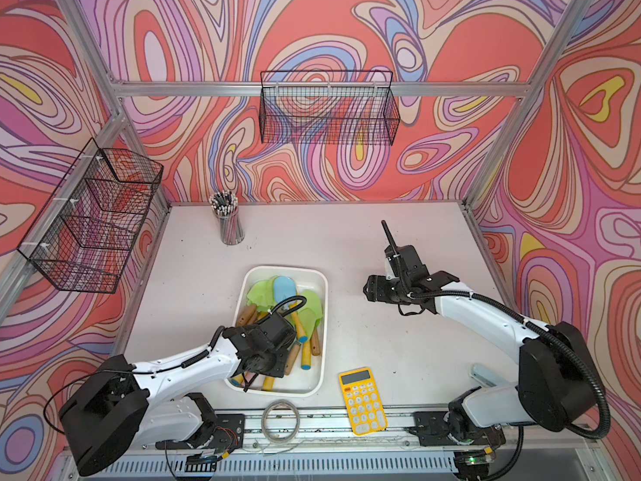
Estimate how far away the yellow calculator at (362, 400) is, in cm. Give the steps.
Actual size ≈ 8.6 cm
Opposite edges: (345, 404), (378, 396)
Size in pixels = sqrt((378 - 345)^2 + (404 - 396)^2) = 34 px
Focal length ≈ 320 px
Distance from the camera = focal length * actual size / size in pixels = 320 * 8.6 / 34 = 80.9 cm
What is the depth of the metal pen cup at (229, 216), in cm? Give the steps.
Actual size ≈ 19.5 cm
Opposite edges: (220, 190), (238, 243)
Size in pixels = sqrt((238 - 220)^2 + (243 - 190)^2) = 56 px
Distance from the camera = focal length * actual size / size in pixels = 320 * 19.5 / 56 = 111.4 cm
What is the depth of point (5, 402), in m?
0.595
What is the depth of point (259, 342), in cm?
65.6
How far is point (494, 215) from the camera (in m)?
1.117
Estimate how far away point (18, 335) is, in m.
0.628
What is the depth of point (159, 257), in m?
1.077
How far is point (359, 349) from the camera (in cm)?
87.9
